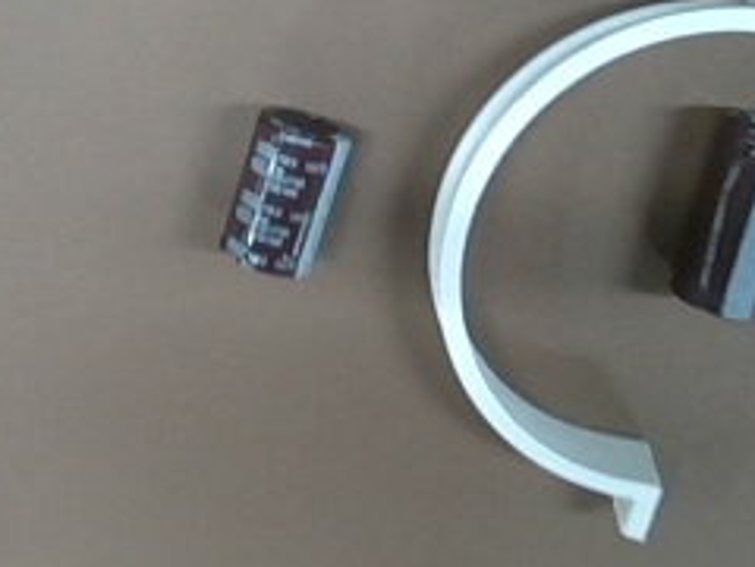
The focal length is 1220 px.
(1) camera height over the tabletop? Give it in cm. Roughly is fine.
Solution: The camera is at 38 cm.
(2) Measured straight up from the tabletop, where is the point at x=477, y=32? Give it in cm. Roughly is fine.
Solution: Its height is 0 cm.
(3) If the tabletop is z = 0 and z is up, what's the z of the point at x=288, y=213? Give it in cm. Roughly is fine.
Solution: It's 3 cm up.
